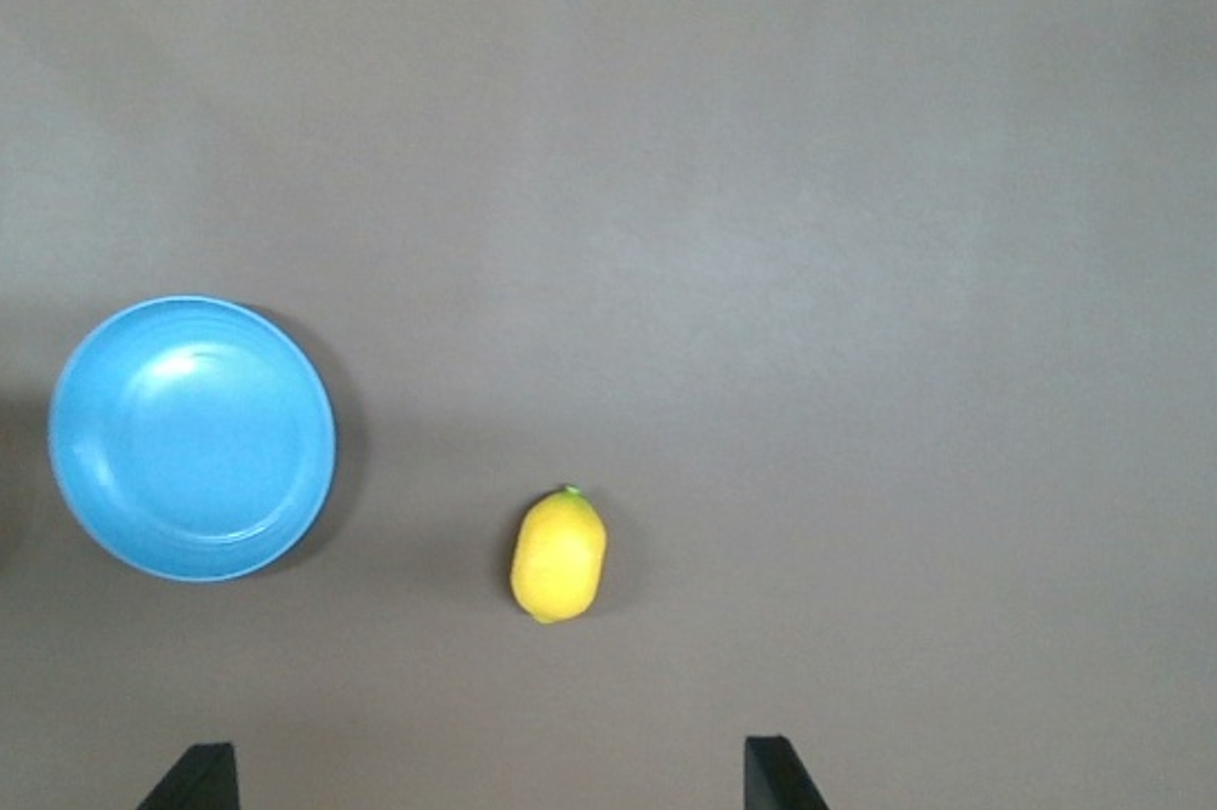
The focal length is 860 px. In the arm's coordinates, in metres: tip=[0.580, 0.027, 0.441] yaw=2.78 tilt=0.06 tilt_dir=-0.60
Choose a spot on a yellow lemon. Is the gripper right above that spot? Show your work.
Yellow lemon: at (557, 566)
Spot straight below the gripper: (564, 456)
Gap right in the picture ≈ -0.003 m
Gap up in the picture ≈ -0.063 m
Picture right, in the arm's axes = (cos(yaw), sin(yaw)) = (cos(2.78), sin(2.78)) = (-0.935, 0.354)
Picture up, in the arm's axes = (-sin(yaw), cos(yaw)) = (-0.354, -0.935)
Move = gap right × picture right + gap up × picture up = -0.003 × (-0.935, 0.354) + (-0.063) × (-0.354, -0.935) = (0.025, 0.058) m
Goal = tip + move = (0.580, 0.027) + (0.025, 0.058) = (0.605, 0.085) m
Distance to move = √(0.025² + 0.058²) = 0.063 m
Lined up (within 0.02 m)? 0.063 ≥ 0.02, so no
